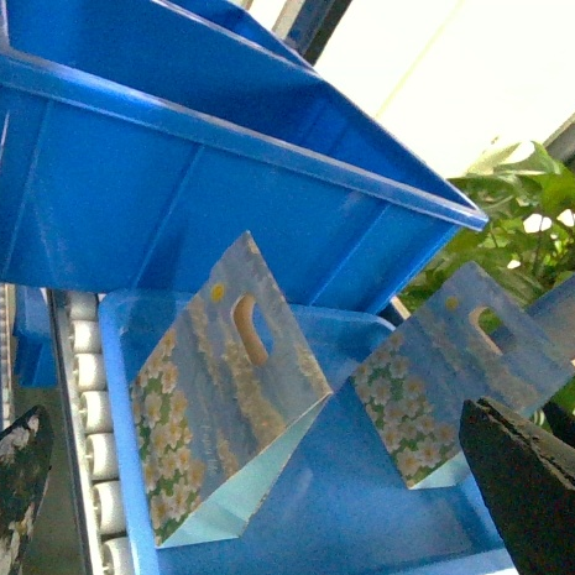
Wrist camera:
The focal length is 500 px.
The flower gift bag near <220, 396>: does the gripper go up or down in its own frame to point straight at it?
It's down.
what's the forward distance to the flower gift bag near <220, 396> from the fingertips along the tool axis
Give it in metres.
The flower gift bag near <220, 396>: 0.137 metres.
